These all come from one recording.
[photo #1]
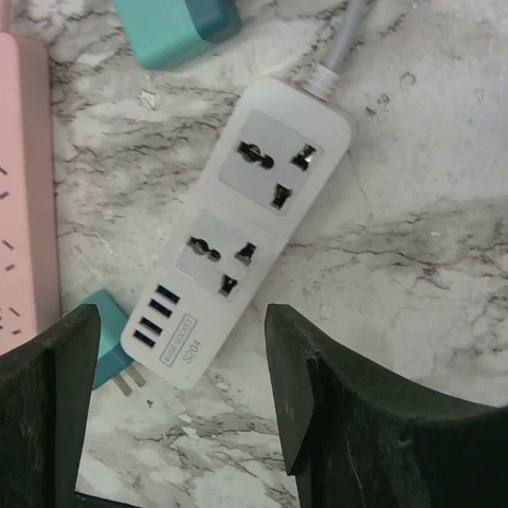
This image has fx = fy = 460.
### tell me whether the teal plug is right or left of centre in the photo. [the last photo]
Left.

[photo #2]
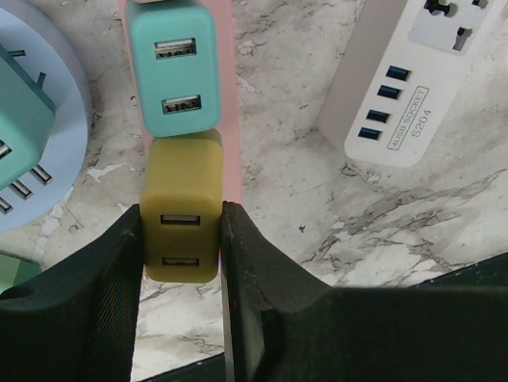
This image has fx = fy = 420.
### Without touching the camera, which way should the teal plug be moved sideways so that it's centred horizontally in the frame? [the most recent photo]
Right.

